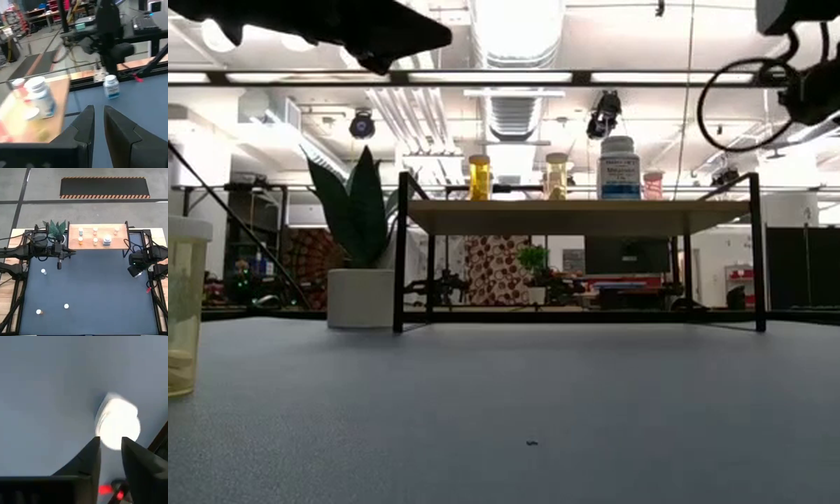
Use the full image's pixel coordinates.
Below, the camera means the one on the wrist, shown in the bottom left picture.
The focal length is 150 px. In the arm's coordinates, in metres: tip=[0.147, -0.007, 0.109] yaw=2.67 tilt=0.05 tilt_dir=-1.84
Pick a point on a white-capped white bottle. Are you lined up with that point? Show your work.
White-capped white bottle: pixel (117, 424)
Where the gripper would land: (111, 427)
Gap right in the image ≈ 0.005 m
Gap up in the image ≈ 0.003 m
Image right, in the arm's axes = (cos(yaw), sin(yaw)) = (cos(2.67), sin(2.67)) = (-0.891, 0.454)
Image up, in the arm's axes = (-sin(yaw), cos(yaw)) = (-0.454, -0.891)
Move = gap right × image right + gap up × image up = 0.005 × (-0.891, 0.454) + 0.003 × (-0.454, -0.891) = (-0.006, 0.000) m
New position = tip + move = (0.147, -0.007) + (-0.006, 0.000) = (0.141, -0.007) m
Length of the move = √((-0.006)² + 0.000²) = 0.006 m
Lined up (within 0.02 m)? 0.006 < 0.02, so yes
